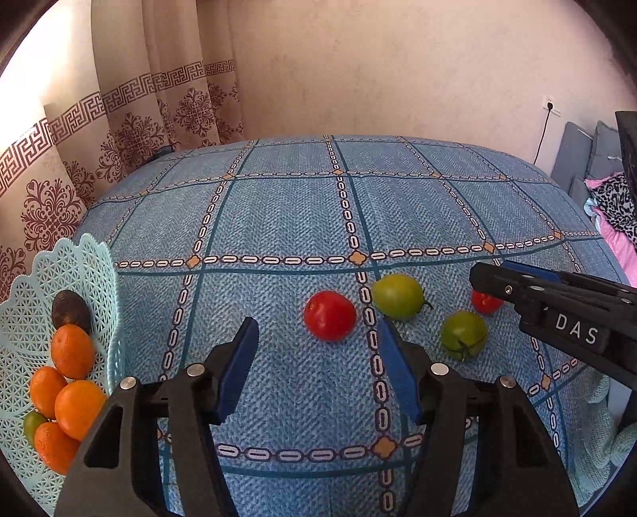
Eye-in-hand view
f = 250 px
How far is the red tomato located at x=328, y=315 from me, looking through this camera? Around 12.8 centimetres.
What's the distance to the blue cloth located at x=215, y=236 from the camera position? 19.5 centimetres from the camera.
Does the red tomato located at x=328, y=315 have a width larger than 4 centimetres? no
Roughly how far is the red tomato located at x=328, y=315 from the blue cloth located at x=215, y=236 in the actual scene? Close to 12.4 centimetres.
